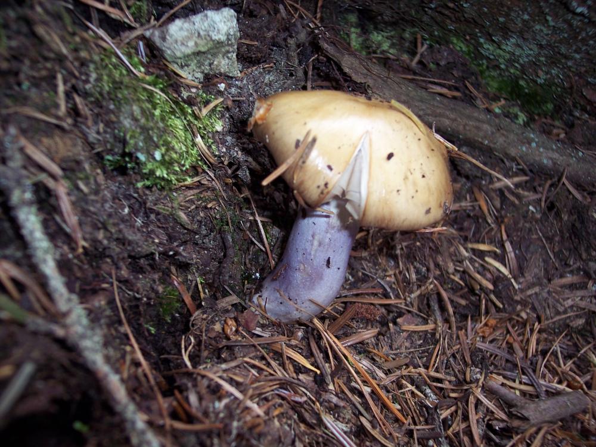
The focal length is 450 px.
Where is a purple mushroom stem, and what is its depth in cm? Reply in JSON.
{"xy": [319, 249], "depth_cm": 17.5}
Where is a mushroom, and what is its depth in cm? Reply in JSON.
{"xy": [343, 187], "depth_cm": 14.2}
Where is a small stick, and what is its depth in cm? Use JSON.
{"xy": [540, 406], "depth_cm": 17.7}
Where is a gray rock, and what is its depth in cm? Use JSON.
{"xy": [201, 43], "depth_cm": 16.2}
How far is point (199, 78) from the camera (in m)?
0.172
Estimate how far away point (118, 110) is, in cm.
14.2
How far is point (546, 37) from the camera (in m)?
0.187
